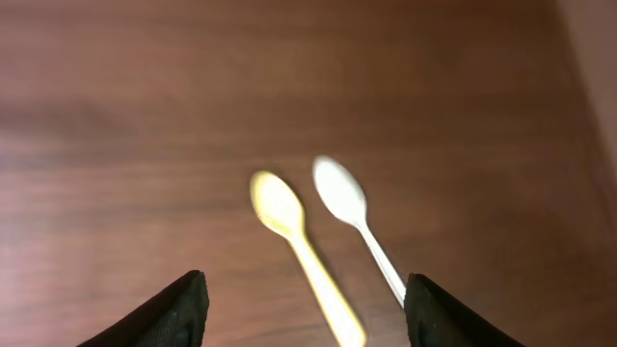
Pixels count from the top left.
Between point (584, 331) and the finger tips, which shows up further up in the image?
the finger tips
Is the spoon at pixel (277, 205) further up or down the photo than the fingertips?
up
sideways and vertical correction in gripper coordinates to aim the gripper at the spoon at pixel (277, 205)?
left 2.4 cm, then down 6.1 cm
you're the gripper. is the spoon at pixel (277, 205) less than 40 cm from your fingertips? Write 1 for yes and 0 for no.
1
